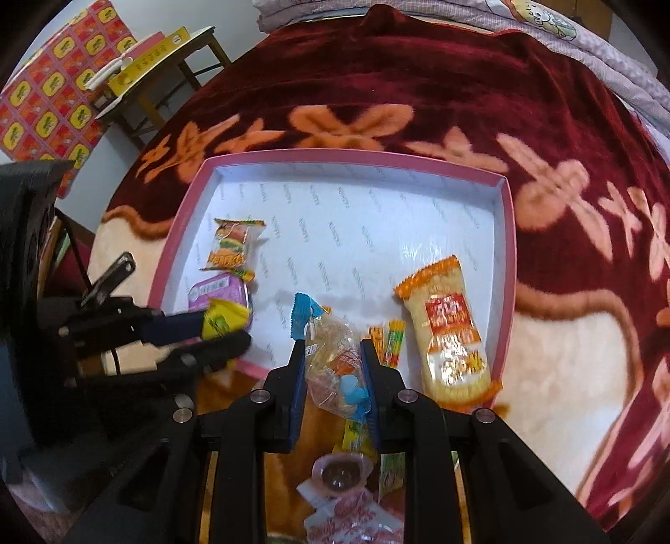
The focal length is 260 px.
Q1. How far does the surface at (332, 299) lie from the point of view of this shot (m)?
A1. 0.187 m

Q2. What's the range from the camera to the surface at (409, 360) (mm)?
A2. 165 mm

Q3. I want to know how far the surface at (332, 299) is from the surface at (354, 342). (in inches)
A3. 3.1 in

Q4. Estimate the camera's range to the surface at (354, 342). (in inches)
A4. 4.4 in

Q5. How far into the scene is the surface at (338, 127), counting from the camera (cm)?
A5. 24.3 cm

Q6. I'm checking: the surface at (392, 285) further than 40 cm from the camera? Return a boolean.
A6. false

